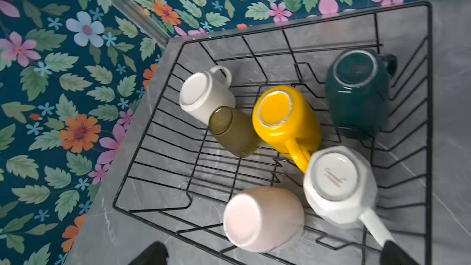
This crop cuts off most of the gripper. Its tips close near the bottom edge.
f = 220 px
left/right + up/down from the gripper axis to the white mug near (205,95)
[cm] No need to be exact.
11 cm to the left; 4 cm down
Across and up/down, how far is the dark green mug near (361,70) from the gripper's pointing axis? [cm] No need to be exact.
10 cm to the right; 3 cm up
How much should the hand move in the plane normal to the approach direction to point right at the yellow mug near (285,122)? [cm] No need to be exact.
2 cm to the right; 3 cm down
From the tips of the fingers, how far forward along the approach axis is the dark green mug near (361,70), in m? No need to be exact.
0.18 m
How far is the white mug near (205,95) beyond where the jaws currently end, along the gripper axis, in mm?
319 mm
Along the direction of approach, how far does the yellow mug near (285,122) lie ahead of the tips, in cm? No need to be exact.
19 cm
